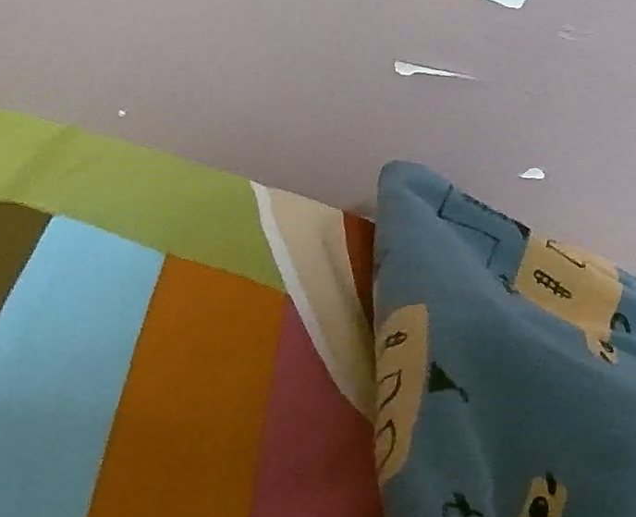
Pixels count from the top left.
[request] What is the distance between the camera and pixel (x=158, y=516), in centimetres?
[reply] 14.5 centimetres.
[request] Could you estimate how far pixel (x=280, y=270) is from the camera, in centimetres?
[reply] 22.0 centimetres.
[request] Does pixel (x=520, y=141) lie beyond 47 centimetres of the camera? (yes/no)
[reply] No.
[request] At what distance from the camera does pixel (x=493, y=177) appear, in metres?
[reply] 0.320 metres.
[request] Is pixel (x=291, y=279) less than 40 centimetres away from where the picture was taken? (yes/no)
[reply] Yes.
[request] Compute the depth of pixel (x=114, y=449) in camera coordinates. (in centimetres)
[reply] 15.5 centimetres.
